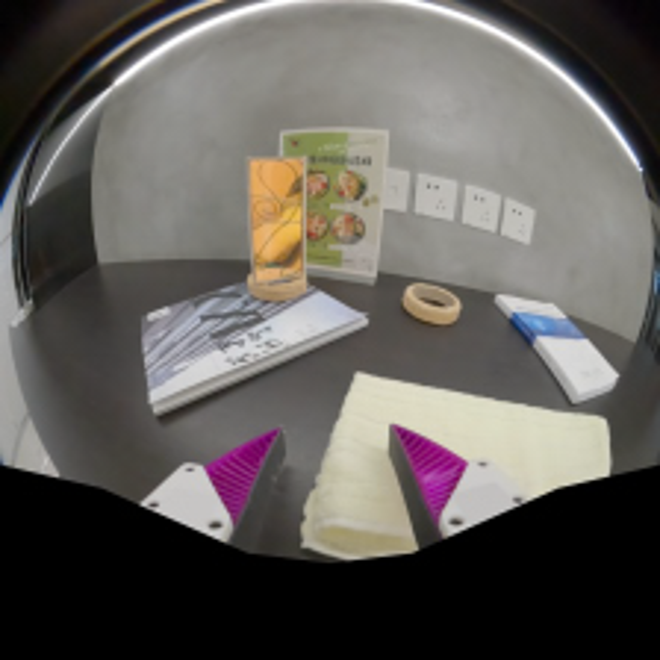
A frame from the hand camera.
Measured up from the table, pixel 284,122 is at 0.34 m.
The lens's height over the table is 0.20 m.
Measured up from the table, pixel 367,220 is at 0.13 m.
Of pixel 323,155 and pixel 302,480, pixel 302,480 is lower.
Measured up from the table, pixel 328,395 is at 0.00 m.
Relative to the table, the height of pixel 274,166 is 0.22 m.
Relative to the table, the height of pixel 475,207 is 0.19 m.
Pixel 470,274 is 0.04 m above the table.
